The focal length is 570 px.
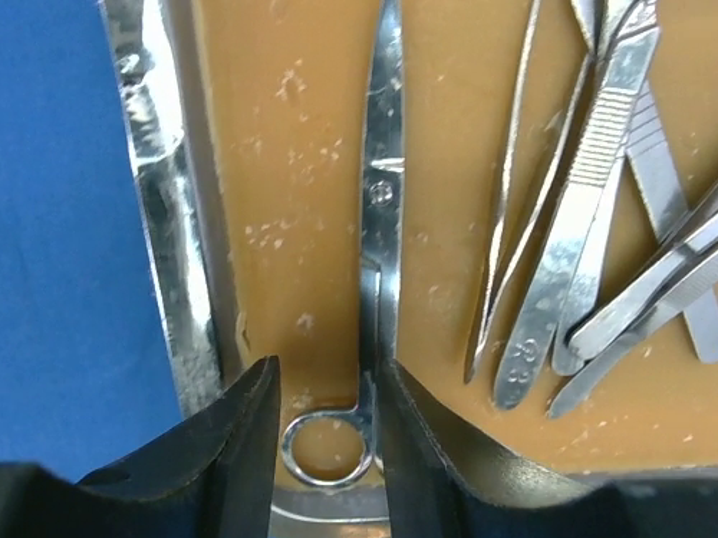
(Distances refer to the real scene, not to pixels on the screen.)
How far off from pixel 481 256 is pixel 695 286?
0.174ft

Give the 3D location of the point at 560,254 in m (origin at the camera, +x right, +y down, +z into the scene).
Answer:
(0.049, -0.003, 0.140)

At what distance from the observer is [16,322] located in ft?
0.479

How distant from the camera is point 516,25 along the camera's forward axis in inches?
4.97

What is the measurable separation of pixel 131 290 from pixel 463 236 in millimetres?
86

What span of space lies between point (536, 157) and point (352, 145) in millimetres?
43

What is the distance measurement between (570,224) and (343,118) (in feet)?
0.195

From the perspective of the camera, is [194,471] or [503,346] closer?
[194,471]

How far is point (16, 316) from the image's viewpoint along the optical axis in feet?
0.478

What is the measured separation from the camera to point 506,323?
152 millimetres

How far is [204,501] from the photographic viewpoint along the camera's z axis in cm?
6.6

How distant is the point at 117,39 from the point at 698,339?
16.0 cm

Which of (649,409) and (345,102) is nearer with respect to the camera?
(345,102)

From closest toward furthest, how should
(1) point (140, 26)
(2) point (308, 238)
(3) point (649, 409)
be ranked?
(1) point (140, 26)
(2) point (308, 238)
(3) point (649, 409)

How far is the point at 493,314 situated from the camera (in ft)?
0.488

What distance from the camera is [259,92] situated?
0.419 feet

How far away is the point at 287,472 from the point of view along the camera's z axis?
164mm

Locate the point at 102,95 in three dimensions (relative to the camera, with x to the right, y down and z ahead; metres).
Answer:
(-0.059, -0.040, 0.129)

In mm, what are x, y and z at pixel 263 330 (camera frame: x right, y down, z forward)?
(-25, 16, 149)

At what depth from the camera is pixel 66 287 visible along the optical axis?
0.472 ft

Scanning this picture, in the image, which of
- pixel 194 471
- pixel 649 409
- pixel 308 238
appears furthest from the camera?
pixel 649 409

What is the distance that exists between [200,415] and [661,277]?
11.7cm

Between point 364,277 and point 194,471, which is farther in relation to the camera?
point 364,277
